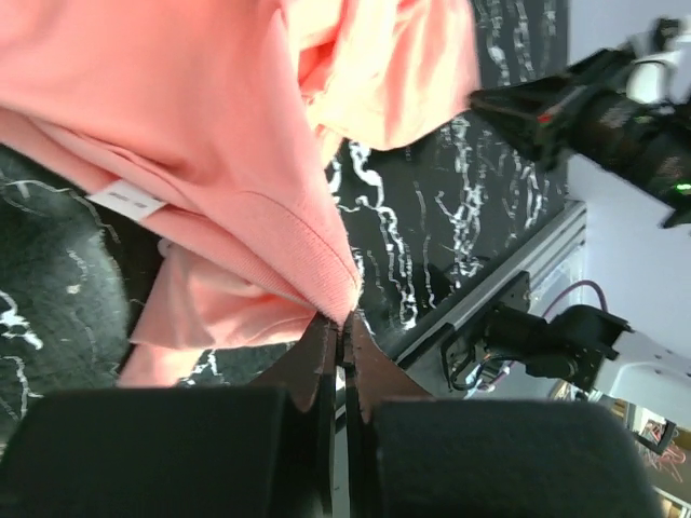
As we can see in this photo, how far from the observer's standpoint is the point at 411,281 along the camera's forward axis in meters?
0.433

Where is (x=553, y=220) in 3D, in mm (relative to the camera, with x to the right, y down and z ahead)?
(313, -64, 636)

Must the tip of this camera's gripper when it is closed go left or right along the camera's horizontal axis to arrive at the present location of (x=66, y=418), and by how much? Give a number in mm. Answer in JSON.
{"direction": "left", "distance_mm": 20}

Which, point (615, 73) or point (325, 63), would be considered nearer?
point (325, 63)

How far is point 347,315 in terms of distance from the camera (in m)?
0.133

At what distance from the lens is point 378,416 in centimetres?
3.7

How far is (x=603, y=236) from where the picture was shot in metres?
0.712

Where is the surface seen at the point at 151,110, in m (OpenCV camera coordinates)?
(-0.098, -0.077, 0.210)

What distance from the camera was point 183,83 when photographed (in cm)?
21.4

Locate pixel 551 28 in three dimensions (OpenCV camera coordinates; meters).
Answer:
(0.249, -0.286, 0.507)

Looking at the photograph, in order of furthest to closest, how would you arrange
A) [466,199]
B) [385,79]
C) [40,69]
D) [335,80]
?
[466,199] → [385,79] → [335,80] → [40,69]

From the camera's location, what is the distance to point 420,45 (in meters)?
0.334

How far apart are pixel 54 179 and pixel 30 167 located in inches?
0.43

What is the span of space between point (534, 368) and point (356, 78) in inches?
14.78

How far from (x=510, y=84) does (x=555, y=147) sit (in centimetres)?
14.5

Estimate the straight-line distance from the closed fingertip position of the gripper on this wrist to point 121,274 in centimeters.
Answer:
16.3

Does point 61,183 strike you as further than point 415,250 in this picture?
No

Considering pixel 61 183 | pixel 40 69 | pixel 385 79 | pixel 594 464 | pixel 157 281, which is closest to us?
pixel 594 464

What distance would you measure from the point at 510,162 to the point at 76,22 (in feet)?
1.488

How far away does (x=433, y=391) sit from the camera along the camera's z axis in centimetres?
49.7

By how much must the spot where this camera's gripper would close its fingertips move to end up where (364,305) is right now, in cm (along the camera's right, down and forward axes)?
(1.8, 2.1, 24.4)

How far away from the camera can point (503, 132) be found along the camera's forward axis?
40.3 cm

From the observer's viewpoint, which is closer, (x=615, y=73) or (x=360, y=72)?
(x=360, y=72)

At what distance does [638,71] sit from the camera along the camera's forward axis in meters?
0.361

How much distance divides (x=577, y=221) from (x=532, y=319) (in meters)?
0.278

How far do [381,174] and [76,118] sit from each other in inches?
9.32

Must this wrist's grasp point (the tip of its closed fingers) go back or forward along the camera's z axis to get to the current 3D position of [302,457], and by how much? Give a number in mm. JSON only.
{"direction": "back", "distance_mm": 98}
